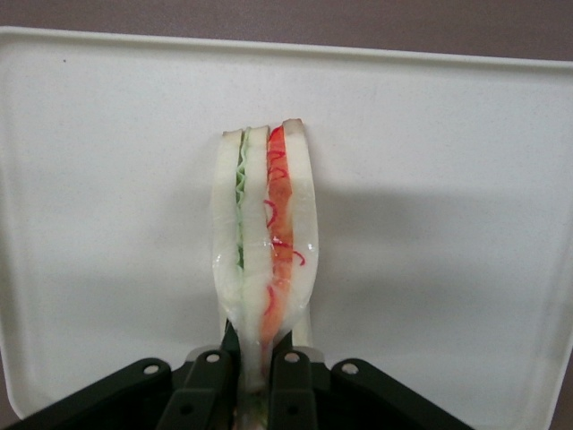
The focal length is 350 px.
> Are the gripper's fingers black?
Yes, they are black.
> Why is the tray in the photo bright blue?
The tray is not blue; it is off-white.
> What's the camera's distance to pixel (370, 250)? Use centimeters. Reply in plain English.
The camera sees pixel (370, 250) at a depth of 22.1 centimeters.
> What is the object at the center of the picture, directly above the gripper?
A wrapped sandwich
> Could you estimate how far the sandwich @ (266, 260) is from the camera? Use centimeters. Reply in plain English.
As far as I can tell, the sandwich @ (266, 260) is 14.5 centimeters from the camera.
